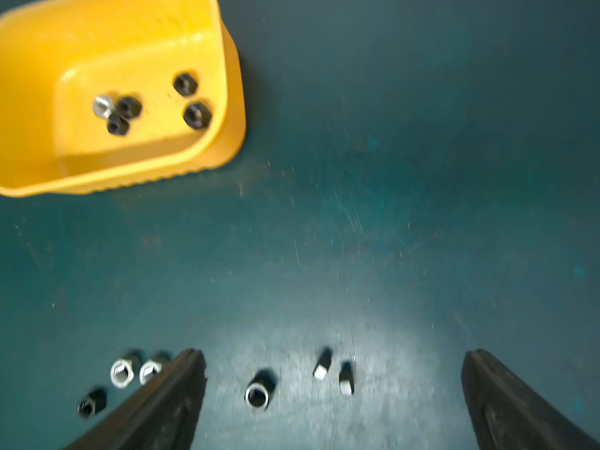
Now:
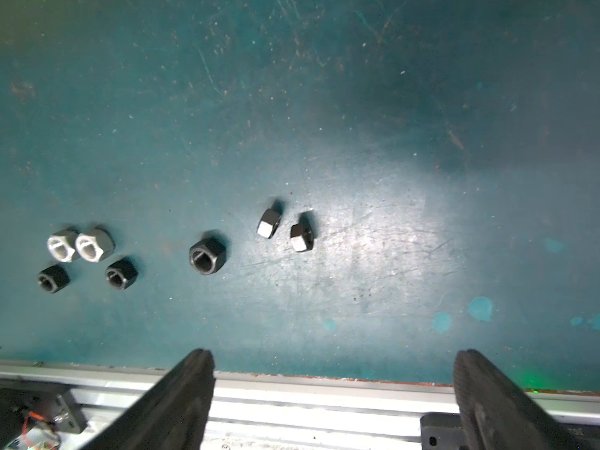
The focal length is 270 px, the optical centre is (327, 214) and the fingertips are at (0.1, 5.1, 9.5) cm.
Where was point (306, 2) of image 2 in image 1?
[367, 226]
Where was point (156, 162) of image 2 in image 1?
[237, 307]
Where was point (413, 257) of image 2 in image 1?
[432, 407]
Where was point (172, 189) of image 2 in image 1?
[244, 330]
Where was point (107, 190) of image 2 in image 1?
[186, 324]
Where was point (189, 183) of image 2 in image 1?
[260, 326]
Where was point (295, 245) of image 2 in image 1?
[343, 388]
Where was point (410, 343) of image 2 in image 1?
out of view
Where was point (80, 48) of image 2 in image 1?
[209, 225]
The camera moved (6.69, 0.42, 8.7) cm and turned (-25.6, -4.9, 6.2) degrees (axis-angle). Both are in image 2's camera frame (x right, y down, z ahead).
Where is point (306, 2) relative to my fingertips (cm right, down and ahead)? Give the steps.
Same point in image 1: (367, 226)
Lens distortion: small, but non-square pixels can throw off triangulation
Depth ~ 15.1 cm
Right of the camera ~ -1.2 cm
Down from the camera ~ -11.1 cm
From the fingertips = (right, down, depth) - fingertips = (-1.2, -11.1, 15.1) - (0.1, 5.1, 9.5) = (-1.3, -16.2, 5.6) cm
If I closed now, would that point be between the fingertips? no
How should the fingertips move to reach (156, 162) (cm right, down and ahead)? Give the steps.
Same point in image 1: (237, 307)
Lens distortion: small
With the camera's turn undone = (237, 307) rotated by (25.6, 4.9, -6.2) degrees = (270, 190)
Shift in x = 270 - 156 = 114 px
Pixels from centre = 270 - 327 = -57 px
Depth = (focal length * move right - pixels from centre * move ahead) / shift = (270 * 6.69 - (-57) * 8.7) / 114 = (1806.3 - (-495.9)) / 114 = 2302.2 / 114 = 20.2 cm
Right of the camera ~ -12.8 cm
Down from the camera ~ -3.7 cm
From the fingertips = (right, down, depth) - fingertips = (-12.8, -3.7, 20.2) - (0.1, 5.1, 9.5) = (-12.9, -8.8, 10.7) cm
If I closed now, would that point be between the fingertips? no
